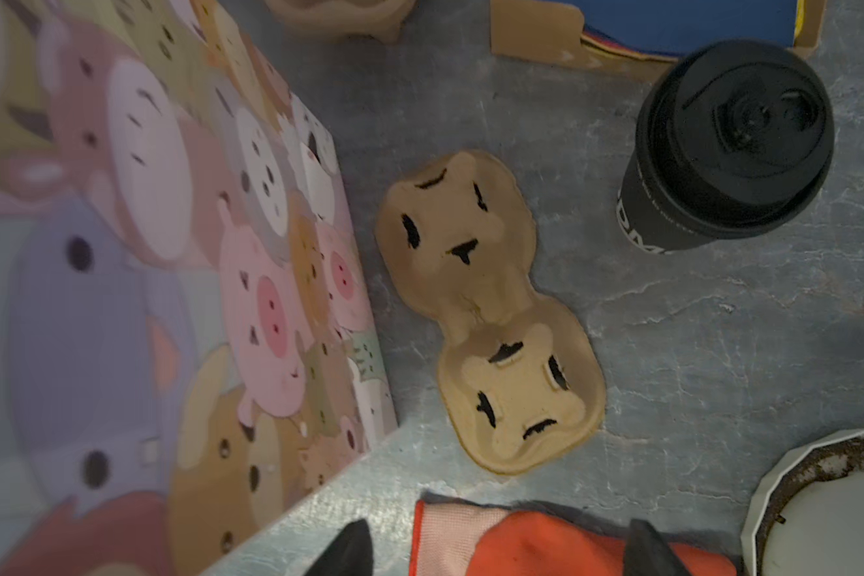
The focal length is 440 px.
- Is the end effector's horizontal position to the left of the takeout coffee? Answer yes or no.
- Yes.
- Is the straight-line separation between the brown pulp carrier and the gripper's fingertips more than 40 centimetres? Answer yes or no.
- No.
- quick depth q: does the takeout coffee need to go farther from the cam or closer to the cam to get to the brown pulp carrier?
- Farther.
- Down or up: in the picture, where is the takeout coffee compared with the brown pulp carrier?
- Up.
